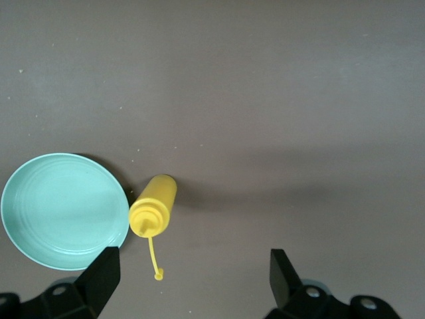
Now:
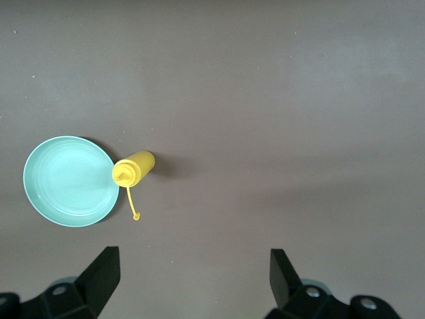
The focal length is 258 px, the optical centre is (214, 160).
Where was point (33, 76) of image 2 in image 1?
[20, 71]
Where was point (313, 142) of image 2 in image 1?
[374, 172]
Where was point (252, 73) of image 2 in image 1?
[308, 82]
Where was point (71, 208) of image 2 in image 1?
[64, 244]
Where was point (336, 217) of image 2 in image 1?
[393, 262]
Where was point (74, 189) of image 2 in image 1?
[70, 221]
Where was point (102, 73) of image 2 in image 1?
[114, 72]
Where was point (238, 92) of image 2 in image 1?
[289, 106]
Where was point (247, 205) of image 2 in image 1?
[288, 246]
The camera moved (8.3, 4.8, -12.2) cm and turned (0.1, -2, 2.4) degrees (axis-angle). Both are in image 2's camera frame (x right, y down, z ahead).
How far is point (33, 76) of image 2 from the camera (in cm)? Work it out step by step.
Match in image 1: (20, 71)
Lens distortion: small
With the camera's turn undone = (20, 71) rotated by (-0.1, 2, -2.4) degrees = (30, 82)
Shift in y = 82 - 76 = 6 px, too small to triangulate
Depth by eye ≈ 52.2 cm
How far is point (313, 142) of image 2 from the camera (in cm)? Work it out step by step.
Match in image 1: (374, 172)
Lens distortion: small
With the camera's turn undone = (374, 172) rotated by (-0.1, 2, -2.4) degrees = (387, 166)
Shift in x = 387 - 313 = 74 px
Pixels from centre = 387 - 214 = 173 px
Depth = (focal length × move right - pixels from centre × move ahead) / shift = (258 × 8.3 - 173 × (-12.2)) / 74 = (2141.4 - (-2110.6)) / 74 = 4252 / 74 = 57.5 cm
